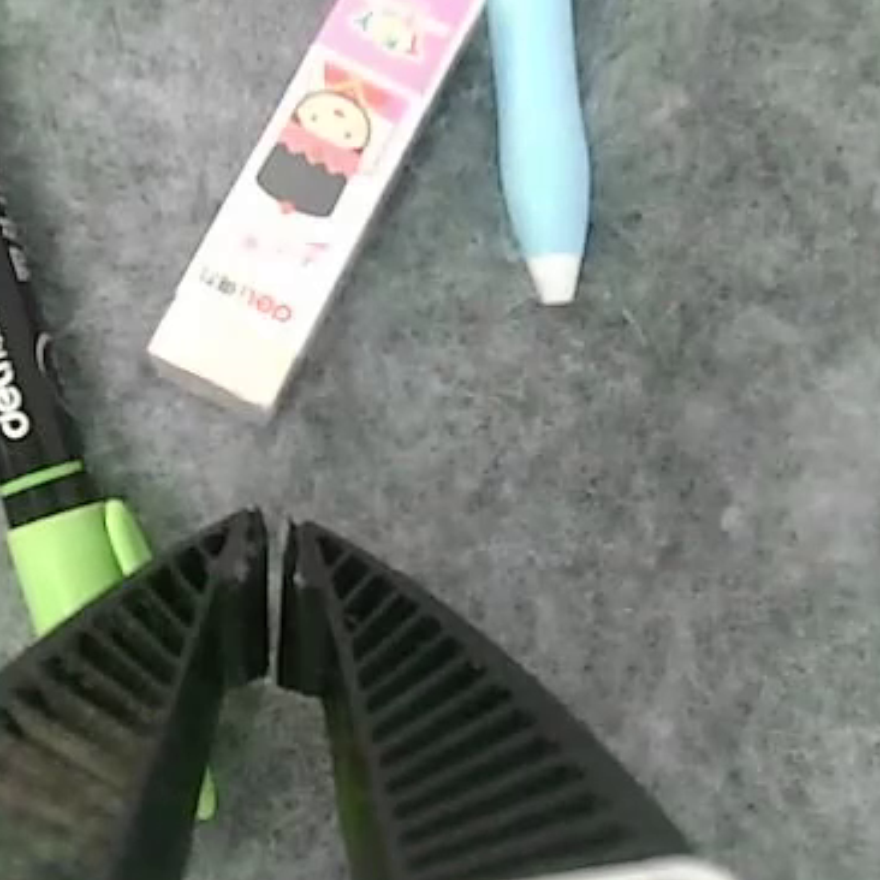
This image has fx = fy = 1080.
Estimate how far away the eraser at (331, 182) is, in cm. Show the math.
True size ≈ 1.6 cm
Endpoints: (258, 144), (379, 207)
Size in pixels = √((379 - 258)² + (207 - 144)²) = 136 px
Distance from the camera = focal length × true size / size in pixels = 1080 × 1.6 / 136 = 12.7 cm
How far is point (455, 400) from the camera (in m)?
0.14
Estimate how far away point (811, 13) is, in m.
0.15
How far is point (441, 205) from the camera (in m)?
0.14
